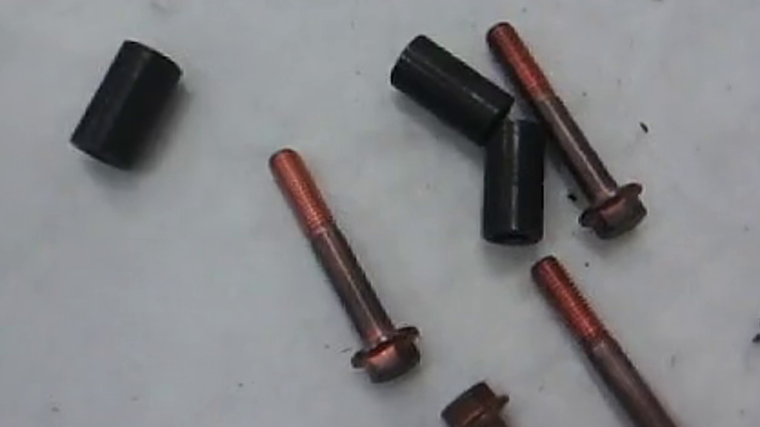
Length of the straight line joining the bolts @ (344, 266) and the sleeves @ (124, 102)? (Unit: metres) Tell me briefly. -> Approximately 0.077 m.
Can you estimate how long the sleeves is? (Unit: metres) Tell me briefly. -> It measures roughly 0.035 m.
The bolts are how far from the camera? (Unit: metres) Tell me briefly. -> The bolts sit about 0.245 m away.
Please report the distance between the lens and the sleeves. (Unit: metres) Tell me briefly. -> Somewhere near 0.249 m.
